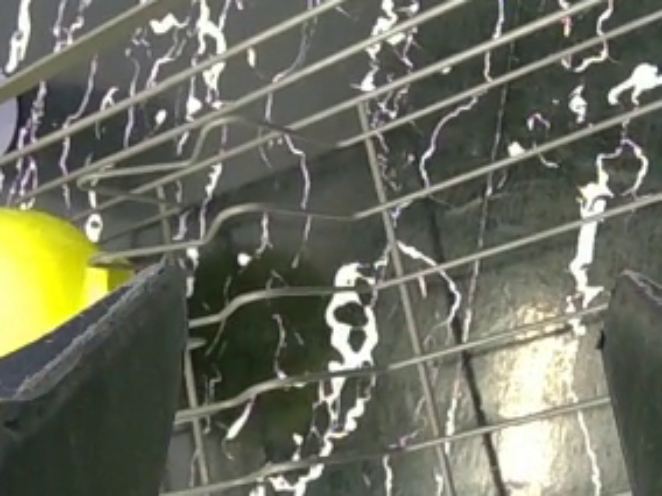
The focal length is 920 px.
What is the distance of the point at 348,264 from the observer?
38.8 centimetres

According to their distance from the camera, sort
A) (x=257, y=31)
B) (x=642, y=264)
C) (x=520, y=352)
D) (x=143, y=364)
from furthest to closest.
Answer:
(x=257, y=31)
(x=520, y=352)
(x=642, y=264)
(x=143, y=364)

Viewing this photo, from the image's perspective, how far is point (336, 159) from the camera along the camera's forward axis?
396 mm

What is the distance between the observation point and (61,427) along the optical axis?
0.338 ft

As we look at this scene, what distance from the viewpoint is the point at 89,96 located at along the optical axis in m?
0.482

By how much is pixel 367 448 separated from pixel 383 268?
72 mm

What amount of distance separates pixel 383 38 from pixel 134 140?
0.147m

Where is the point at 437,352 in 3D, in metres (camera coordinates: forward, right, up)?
(0.361, 0.042, -0.041)

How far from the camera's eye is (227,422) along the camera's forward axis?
41.5 cm

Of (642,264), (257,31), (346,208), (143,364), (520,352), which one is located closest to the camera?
(143,364)

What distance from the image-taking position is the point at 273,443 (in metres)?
0.400

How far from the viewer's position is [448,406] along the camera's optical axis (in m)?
0.358

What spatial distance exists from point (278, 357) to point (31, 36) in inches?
9.65

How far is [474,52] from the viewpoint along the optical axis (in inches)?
14.35

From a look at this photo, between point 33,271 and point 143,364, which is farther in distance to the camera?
point 33,271

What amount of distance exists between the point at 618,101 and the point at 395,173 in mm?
97

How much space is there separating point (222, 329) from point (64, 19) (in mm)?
204

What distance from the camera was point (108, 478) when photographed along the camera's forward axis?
4.65 inches

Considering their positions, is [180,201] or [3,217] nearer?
[3,217]

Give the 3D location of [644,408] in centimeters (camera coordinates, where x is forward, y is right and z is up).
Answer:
(12.2, 4.2, -2.1)

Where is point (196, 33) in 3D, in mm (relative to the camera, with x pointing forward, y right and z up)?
(447, -65, 106)

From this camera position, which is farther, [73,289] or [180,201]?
[180,201]

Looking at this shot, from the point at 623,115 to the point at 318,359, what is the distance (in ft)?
0.528
